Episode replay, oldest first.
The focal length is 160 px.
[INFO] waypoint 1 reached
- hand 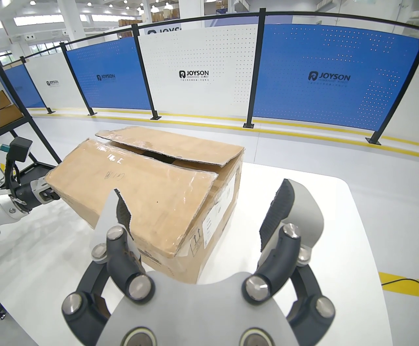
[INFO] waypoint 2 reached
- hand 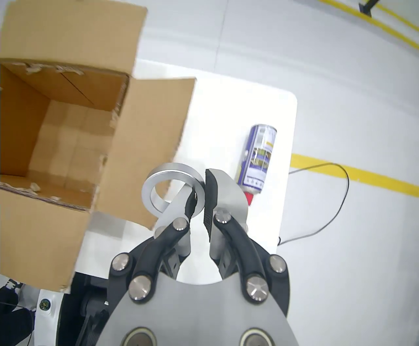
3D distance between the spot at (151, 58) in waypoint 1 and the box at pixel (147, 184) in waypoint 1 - 94.3 inches
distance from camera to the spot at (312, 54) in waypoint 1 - 59.8 inches
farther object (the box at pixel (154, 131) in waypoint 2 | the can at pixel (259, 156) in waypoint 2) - The can
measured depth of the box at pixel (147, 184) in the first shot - 9.4 inches
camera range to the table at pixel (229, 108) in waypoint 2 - 17.6 inches
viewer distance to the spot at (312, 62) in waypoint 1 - 61.4 inches
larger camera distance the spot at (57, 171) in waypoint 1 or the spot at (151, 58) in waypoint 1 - The spot at (151, 58) in waypoint 1
